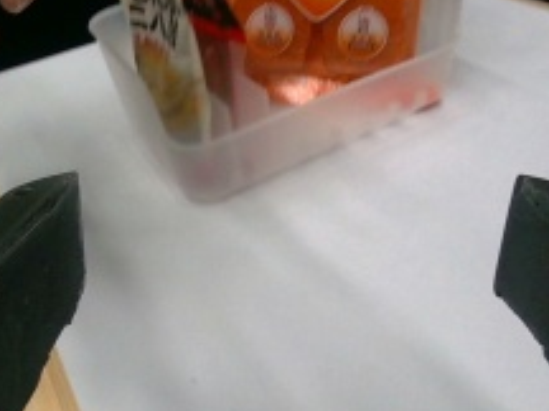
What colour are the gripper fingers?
They are black or very dark grey.

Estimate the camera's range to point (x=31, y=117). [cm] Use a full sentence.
From the lens, point (x=31, y=117) is about 45.7 cm away.

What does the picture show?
A translucent plastic container of packaged items sits on a white surface, with dark gripper fingers at the left and right edges.

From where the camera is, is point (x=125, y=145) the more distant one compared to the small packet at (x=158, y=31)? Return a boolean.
True

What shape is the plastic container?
It is roughly rectangular with rounded corners.

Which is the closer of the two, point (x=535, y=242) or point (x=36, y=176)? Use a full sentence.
Comparing point (x=535, y=242) with point (x=36, y=176), the nearer to the camera is point (x=535, y=242).

